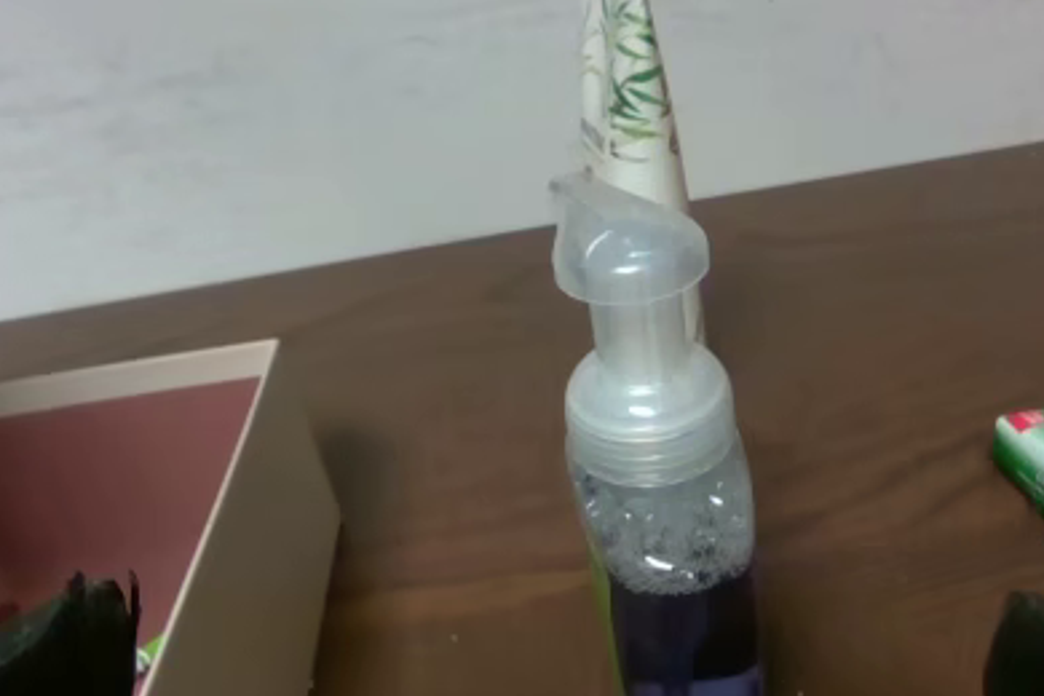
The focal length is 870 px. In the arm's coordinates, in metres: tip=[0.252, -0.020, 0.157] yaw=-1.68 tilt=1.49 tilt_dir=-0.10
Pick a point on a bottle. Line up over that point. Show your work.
Bottle: pixel (651, 424)
Spot straight below the gripper: below the picture
Gap right in the picture: about 0.014 m
Gap up in the picture: about 0.093 m
Picture right, in the arm's axes = (cos(yaw), sin(yaw)) = (cos(-1.68), sin(-1.68)) = (-0.109, -0.994)
Picture up, in the arm's axes = (-sin(yaw), cos(yaw)) = (0.994, -0.109)
Move = gap right * picture right + gap up * picture up = 0.014 * (-0.109, -0.994) + 0.093 * (0.994, -0.109) = (0.091, -0.024) m
Goal = tip + move = (0.252, -0.020) + (0.091, -0.024) = (0.343, -0.044) m
Length of the move = sqrt(0.091^2 + (-0.024)^2) = 0.094 m
Lined up before moving (within 0.02 m)? 0.094 >= 0.02, so no
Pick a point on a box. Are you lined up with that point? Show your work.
Box: pixel (121, 467)
Spot straight below the gripper: below the picture
Gap right in the picture: about -0.201 m
Gap up in the picture: about 0.214 m
Picture right, in the arm's axes = (cos(yaw), sin(yaw)) = (cos(-1.68), sin(-1.68)) = (-0.109, -0.994)
Picture up, in the arm's axes = (-sin(yaw), cos(yaw)) = (0.994, -0.109)
Move = gap right * picture right + gap up * picture up = -0.201 * (-0.109, -0.994) + 0.214 * (0.994, -0.109) = (0.235, 0.176) m
Goal = tip + move = (0.252, -0.020) + (0.235, 0.176) = (0.487, 0.156) m
Length of the move = sqrt(0.235^2 + 0.176^2) = 0.294 m
Lined up (within 0.02 m)? 0.294 >= 0.02, so no
